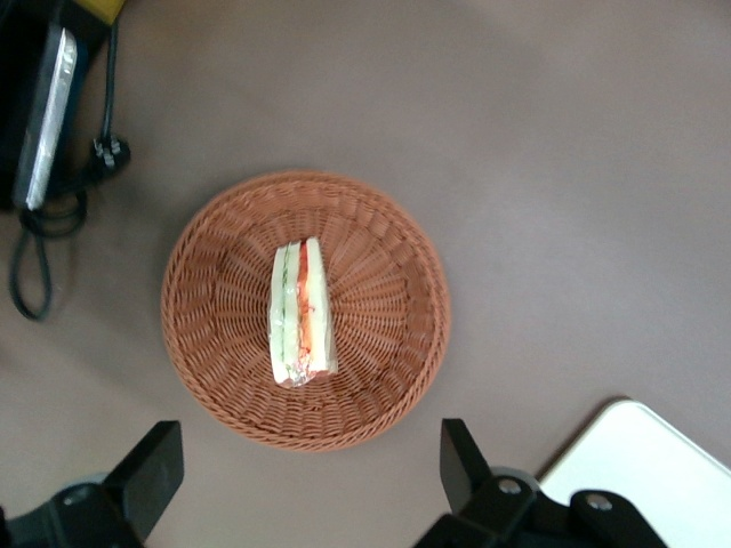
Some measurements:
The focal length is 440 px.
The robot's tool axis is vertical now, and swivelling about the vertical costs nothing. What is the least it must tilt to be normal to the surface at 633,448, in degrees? Approx. 0 degrees
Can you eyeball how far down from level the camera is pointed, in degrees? Approx. 82 degrees
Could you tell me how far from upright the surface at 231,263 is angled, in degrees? Approx. 86 degrees
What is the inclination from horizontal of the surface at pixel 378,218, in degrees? Approx. 56 degrees
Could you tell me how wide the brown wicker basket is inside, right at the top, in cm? Approx. 27.6 cm
